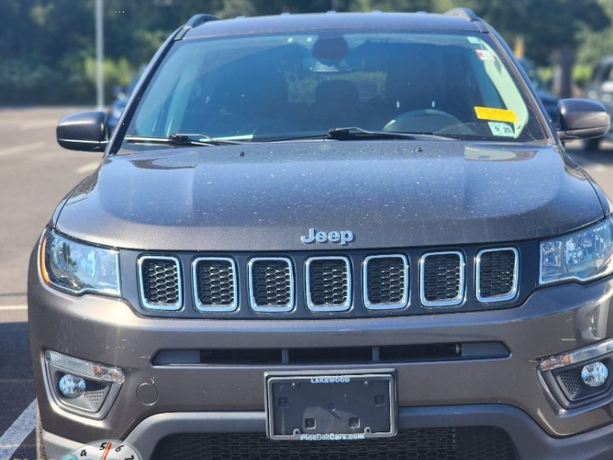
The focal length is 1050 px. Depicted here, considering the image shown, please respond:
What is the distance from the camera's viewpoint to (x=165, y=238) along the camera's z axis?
300cm

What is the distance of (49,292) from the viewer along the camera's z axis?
3.16 metres

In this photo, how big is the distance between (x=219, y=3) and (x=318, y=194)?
74357mm

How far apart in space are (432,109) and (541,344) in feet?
5.25

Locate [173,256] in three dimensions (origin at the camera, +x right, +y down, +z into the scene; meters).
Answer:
(-0.38, 0.07, 2.97)

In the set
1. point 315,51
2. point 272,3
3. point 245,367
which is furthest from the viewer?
point 272,3

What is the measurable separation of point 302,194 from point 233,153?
66cm

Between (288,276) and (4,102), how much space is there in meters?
52.2

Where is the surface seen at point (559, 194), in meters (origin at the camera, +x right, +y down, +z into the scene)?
(0.78, -0.11, 3.23)

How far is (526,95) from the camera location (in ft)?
14.2

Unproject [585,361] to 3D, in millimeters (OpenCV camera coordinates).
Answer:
(805, 378, 3012)

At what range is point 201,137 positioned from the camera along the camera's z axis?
13.6 feet

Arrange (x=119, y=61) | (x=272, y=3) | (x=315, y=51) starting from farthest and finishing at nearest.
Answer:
(x=272, y=3) > (x=119, y=61) > (x=315, y=51)

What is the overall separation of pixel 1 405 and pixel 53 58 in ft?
192

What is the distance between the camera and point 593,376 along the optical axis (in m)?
3.04

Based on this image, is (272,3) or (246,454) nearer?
(246,454)

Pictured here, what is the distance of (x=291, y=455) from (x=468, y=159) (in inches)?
48.0

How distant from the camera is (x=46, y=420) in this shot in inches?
125

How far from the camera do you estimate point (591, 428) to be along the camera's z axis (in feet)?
9.92

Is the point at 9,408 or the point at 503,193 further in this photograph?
the point at 9,408

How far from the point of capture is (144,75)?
4.56 metres

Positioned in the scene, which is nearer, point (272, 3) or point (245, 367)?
point (245, 367)

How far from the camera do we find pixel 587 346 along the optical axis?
3.01 meters
